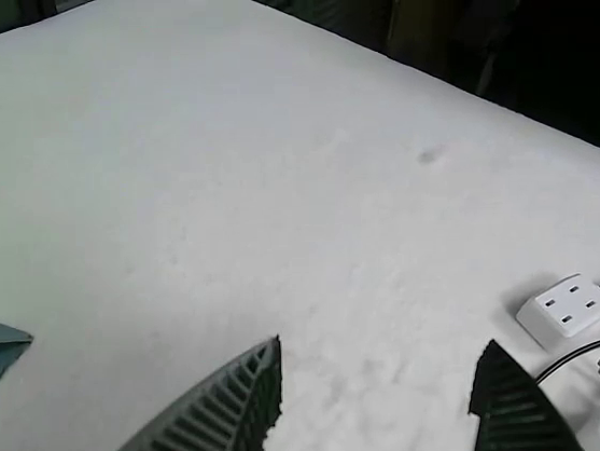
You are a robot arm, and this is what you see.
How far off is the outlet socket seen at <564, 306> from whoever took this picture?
27.0 cm.
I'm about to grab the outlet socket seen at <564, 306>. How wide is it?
2.8 cm.
